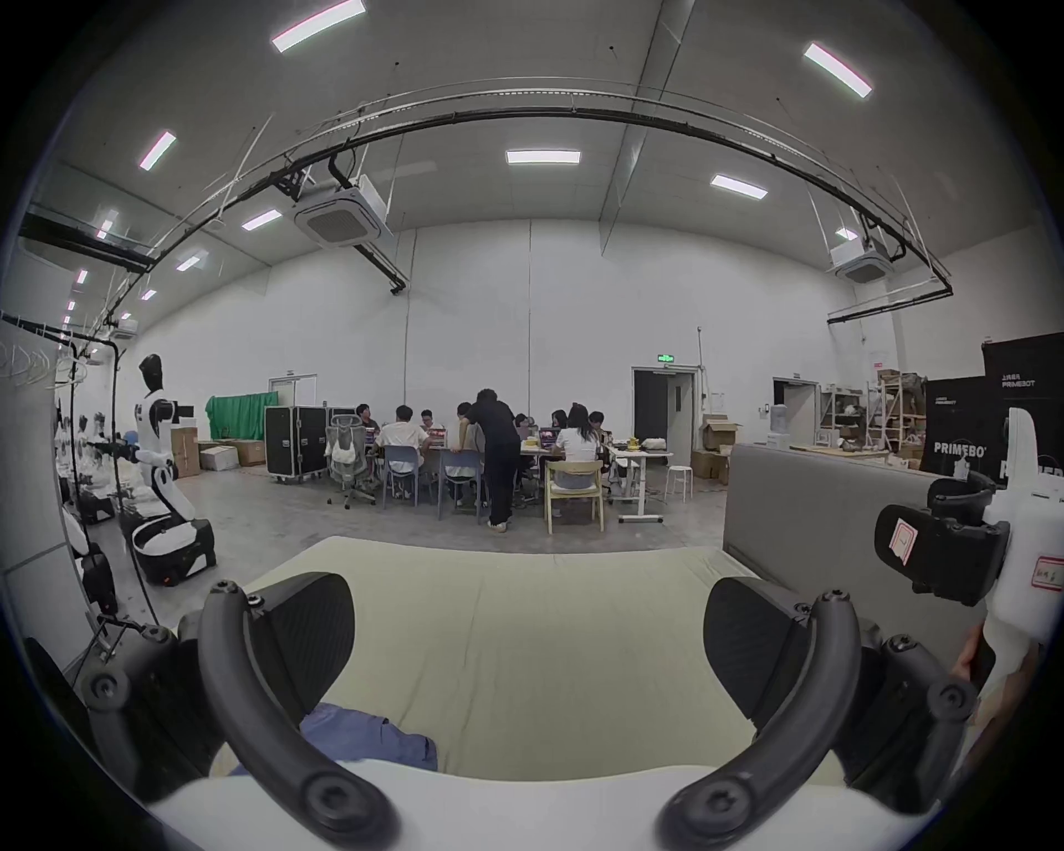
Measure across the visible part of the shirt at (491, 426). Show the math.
Physical size ≈ 49.4 cm
Opposite edges: (485, 400), (497, 448)
Size in pixels = sqrt((497 - 485)^2 + (448 - 400)^2) = 49 px
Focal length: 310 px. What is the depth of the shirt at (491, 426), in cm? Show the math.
Distance = focal length * physical size / size in pixels = 310 * 49.4 / 49 = 312.5 cm
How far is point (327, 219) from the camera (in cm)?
245.1
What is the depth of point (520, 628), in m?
0.811
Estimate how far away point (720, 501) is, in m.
3.797
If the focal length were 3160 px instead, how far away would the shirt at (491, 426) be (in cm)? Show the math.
Distance = focal length * physical size / size in pixels = 3160 * 49.4 / 49 = 3185.8 cm
